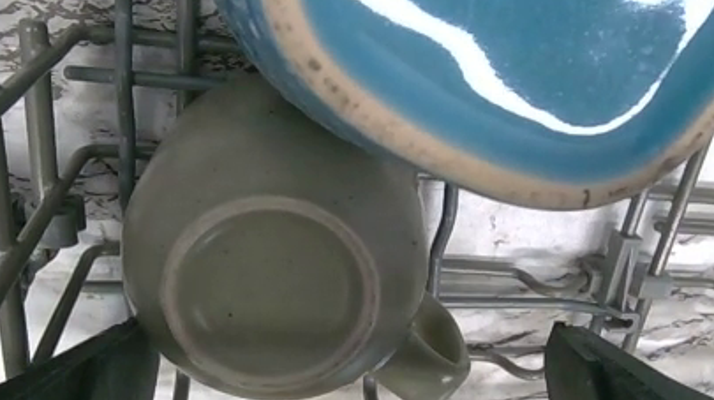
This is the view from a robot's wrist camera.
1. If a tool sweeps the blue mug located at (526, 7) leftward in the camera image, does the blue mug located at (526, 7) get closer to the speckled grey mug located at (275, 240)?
yes
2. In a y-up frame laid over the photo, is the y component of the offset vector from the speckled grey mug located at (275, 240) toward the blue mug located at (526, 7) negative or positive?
positive
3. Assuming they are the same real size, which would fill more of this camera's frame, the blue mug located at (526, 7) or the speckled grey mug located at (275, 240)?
the blue mug
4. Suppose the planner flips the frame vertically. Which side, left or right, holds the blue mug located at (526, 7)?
right
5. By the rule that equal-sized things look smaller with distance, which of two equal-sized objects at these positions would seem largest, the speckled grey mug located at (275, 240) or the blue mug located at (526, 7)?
the blue mug
